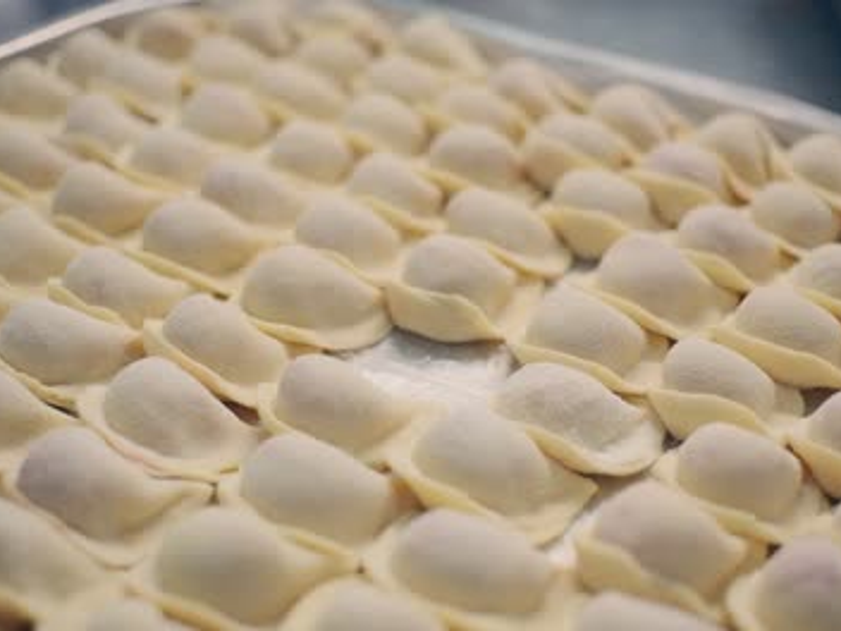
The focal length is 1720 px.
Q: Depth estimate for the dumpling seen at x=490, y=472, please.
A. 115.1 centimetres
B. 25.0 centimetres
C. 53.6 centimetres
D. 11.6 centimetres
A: C. 53.6 centimetres
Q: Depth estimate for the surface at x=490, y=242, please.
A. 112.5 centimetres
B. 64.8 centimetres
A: B. 64.8 centimetres
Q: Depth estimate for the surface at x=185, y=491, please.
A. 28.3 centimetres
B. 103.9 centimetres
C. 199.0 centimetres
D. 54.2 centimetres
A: D. 54.2 centimetres
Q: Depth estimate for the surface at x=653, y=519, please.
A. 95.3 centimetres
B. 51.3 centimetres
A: B. 51.3 centimetres
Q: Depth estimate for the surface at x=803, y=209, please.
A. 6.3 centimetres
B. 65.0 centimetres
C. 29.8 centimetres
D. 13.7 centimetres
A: B. 65.0 centimetres
